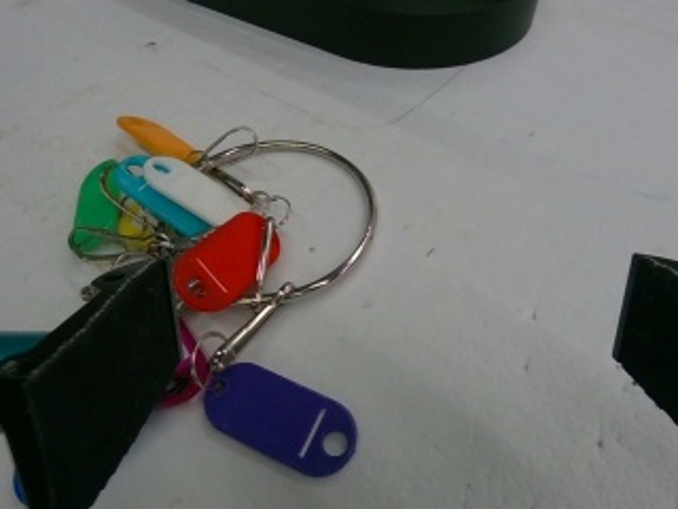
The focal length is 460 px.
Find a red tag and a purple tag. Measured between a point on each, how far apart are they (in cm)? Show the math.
Red tag: at (221, 259), depth ≈ 14.9 cm
Purple tag: at (282, 416), depth ≈ 13.2 cm
Offset in the image plane ≈ 5.0 cm
Depth offset = 14.9 - 13.2 = 1.7 cm
Distance = √(offset in the image plane² + depth offset²) = √(5.0² + 1.7²) = 5.3 cm
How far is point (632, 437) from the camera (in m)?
0.13
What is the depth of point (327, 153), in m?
0.21
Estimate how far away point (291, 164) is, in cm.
20.7
